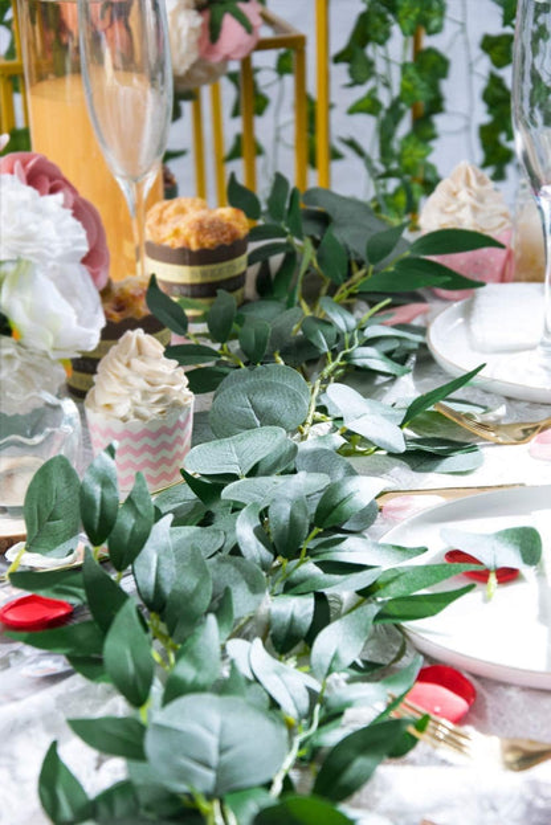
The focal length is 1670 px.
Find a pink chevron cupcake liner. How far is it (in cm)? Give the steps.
Pixel: (145, 445)
Opposite edges: (92, 442), (188, 448)
Apparent size = sqrt((188 - 92)**2 + (448 - 442)**2) = 96 px
Physical size ~ 6.3 cm
Depth = focal length * physical size / apparent size = 1670 * 6.3 / 96 = 109.6 cm
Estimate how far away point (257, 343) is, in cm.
116.6
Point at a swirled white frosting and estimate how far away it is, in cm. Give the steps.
Pixel: (138, 380)
Opposite edges: (92, 387), (184, 375)
Apparent size = sqrt((184 - 92)**2 + (387 - 375)**2) = 93 px
Physical size ~ 6.0 cm
Depth = focal length * physical size / apparent size = 1670 * 6.0 / 93 = 107.7 cm
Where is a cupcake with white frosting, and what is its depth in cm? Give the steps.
Pixel: (141, 411)
Opposite edges: (129, 330), (152, 489)
Apparent size = sqrt((152 - 129)**2 + (489 - 330)**2) = 161 px
Physical size ~ 10.4 cm
Depth = focal length * physical size / apparent size = 1670 * 10.4 / 161 = 107.9 cm
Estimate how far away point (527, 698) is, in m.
0.873
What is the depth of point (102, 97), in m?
1.236
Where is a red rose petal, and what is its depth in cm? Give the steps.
Pixel: (484, 572)
Opposite edges: (444, 556), (515, 578)
Apparent size = sqrt((515 - 444)**2 + (578 - 556)**2) = 74 px
Physical size ~ 4.2 cm
Depth = focal length * physical size / apparent size = 1670 * 4.2 / 74 = 94.8 cm
